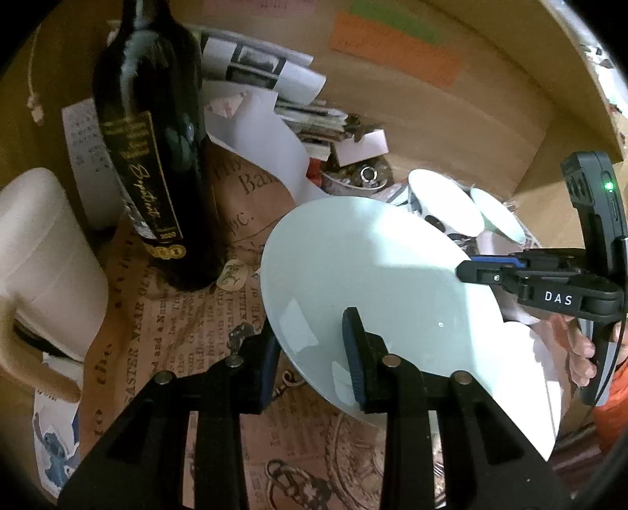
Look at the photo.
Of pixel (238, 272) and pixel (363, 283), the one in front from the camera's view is pixel (363, 283).
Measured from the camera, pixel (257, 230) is 21.8 cm away.
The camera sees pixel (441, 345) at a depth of 14.4 cm.
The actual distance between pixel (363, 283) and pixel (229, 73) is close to 20.4 cm.
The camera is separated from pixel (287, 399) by 15.0 cm.
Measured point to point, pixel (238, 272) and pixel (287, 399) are 12.0 cm apart.
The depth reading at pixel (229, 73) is 15.6 cm.
